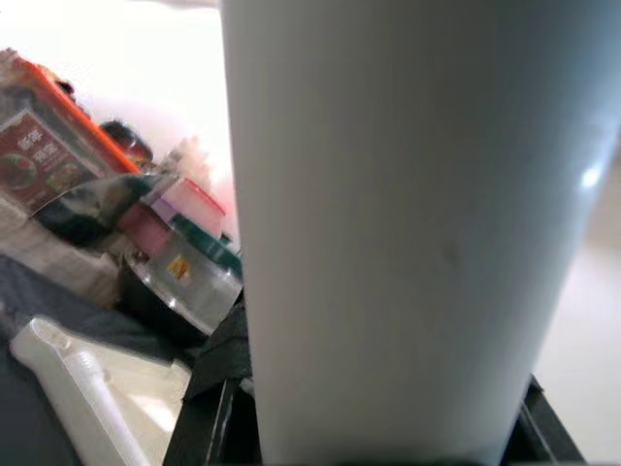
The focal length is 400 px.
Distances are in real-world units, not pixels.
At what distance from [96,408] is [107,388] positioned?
23 millimetres

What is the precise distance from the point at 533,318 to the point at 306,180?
0.043 meters

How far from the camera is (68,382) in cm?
44.9

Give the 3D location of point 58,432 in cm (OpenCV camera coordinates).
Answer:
(-25.4, 19.6, 39.8)

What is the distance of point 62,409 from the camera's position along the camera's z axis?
427mm

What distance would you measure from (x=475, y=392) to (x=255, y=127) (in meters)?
0.055

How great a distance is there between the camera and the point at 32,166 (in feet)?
2.890

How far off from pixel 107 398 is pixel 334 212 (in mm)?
485

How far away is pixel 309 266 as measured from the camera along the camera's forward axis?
0.198ft

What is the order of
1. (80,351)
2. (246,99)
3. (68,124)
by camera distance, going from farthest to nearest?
(68,124) > (80,351) > (246,99)

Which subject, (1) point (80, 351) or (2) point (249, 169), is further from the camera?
(1) point (80, 351)

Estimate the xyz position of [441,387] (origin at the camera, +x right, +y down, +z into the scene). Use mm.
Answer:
(20, 24, 64)

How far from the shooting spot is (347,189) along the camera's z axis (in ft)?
0.183

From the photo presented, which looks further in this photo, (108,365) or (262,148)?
(108,365)

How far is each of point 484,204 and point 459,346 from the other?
0.023 m

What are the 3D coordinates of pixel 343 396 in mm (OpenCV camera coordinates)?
(5, 26, 65)

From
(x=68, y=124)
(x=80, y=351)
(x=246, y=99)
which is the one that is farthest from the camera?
(x=68, y=124)

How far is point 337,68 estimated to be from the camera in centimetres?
5.2

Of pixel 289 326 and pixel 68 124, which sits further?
pixel 68 124

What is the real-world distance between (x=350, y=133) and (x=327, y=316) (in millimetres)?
28

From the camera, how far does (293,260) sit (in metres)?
0.061

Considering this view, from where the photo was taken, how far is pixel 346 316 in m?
0.061

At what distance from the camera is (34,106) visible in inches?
32.96
